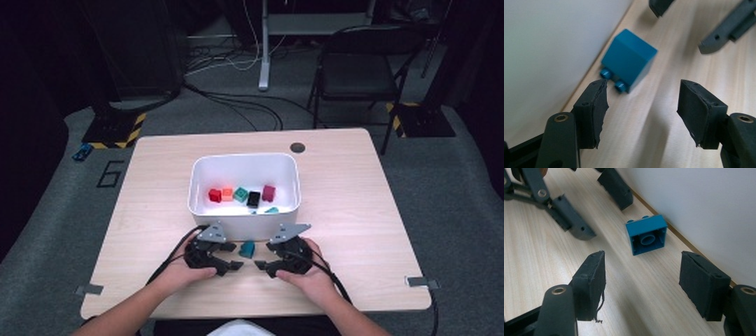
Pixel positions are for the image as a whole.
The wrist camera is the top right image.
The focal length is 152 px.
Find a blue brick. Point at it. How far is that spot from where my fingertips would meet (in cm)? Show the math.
Where the fingertips would meet: at (644, 92), depth ~ 11.2 cm
Blue brick: at (629, 60), depth ~ 11.1 cm
Ahead = object depth - fingertip depth = 11.1 - 11.2 = -0.1 cm
Right of the fingertips ~ -1.1 cm
Down from the fingertips ~ -2.3 cm
Total distance = sqrt(ahead**2 + right**2 + down**2) = sqrt((-0.1)**2 + (-1.1)**2 + (-2.3)**2) = 2.6 cm
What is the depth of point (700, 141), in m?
0.074
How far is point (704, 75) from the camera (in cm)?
14.5
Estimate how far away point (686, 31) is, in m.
0.169
